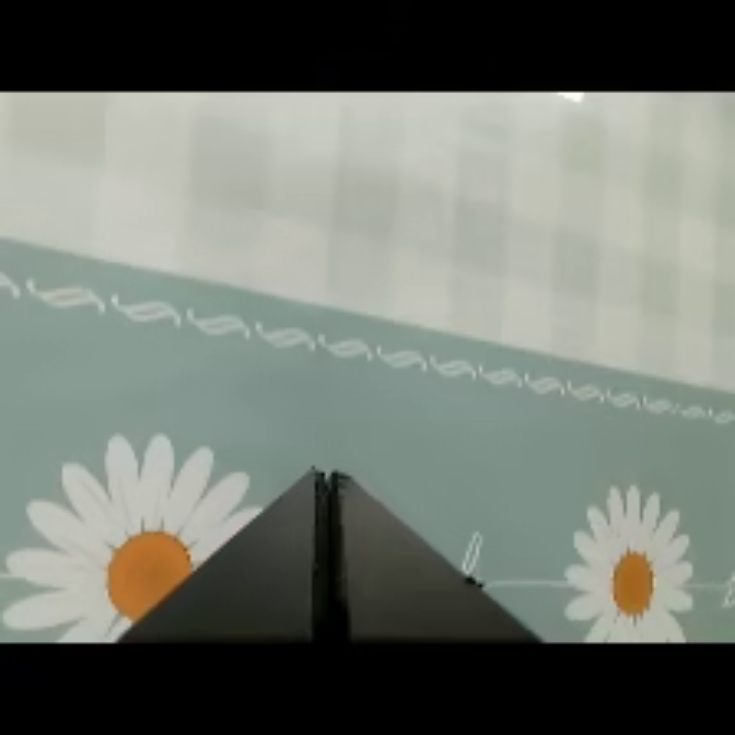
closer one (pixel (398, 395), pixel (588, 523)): pixel (398, 395)
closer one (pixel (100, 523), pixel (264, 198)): pixel (100, 523)
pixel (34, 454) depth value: 12.7 in
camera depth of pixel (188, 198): 14.3 in
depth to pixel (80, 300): 13.2 in
